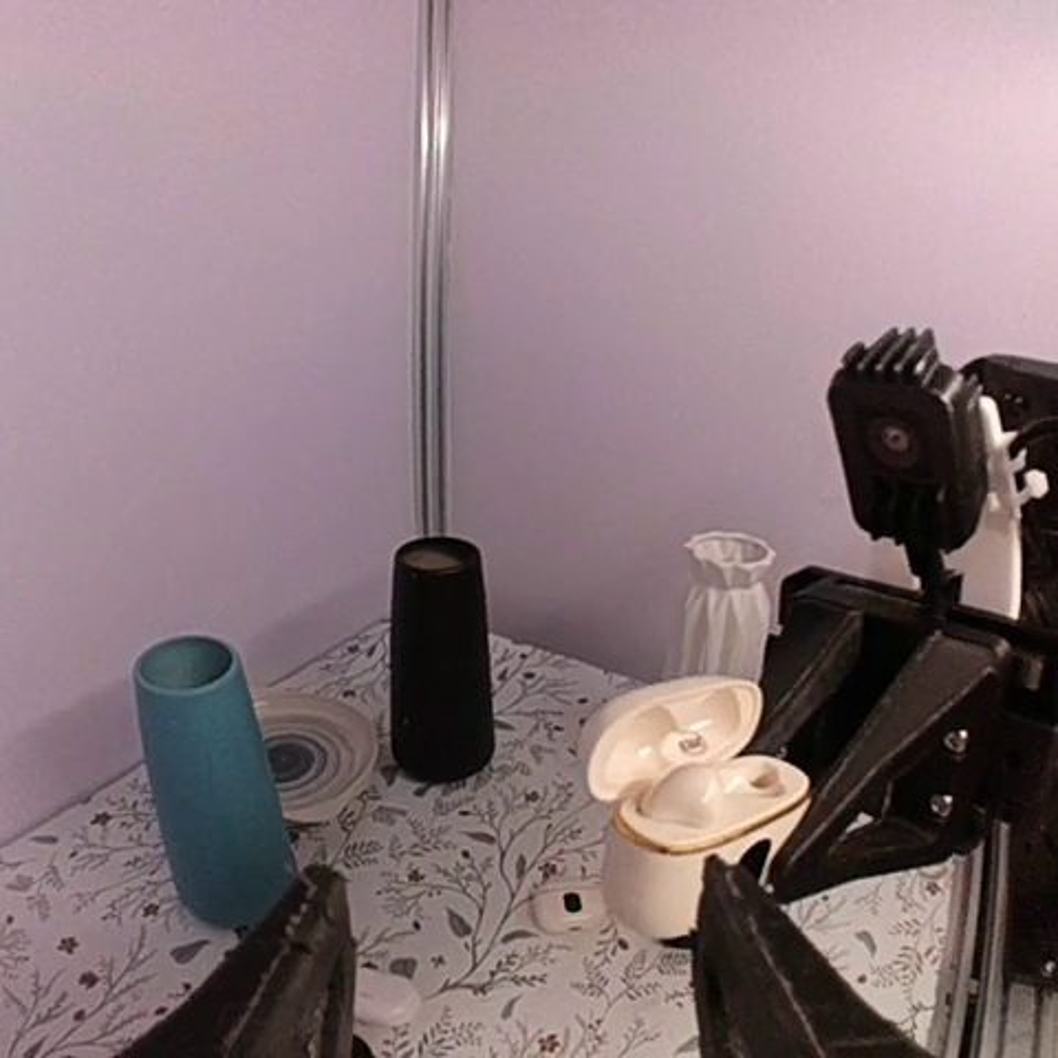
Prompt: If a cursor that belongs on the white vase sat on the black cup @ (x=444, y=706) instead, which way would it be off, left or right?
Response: Left.

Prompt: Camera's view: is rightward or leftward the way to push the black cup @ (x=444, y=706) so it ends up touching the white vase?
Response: Rightward.

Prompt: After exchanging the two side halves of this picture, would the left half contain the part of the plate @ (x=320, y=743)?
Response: No.

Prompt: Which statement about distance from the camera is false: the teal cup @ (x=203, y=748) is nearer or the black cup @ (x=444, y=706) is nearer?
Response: The black cup is nearer.

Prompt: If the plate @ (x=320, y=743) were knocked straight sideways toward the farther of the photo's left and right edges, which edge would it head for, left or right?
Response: Right.

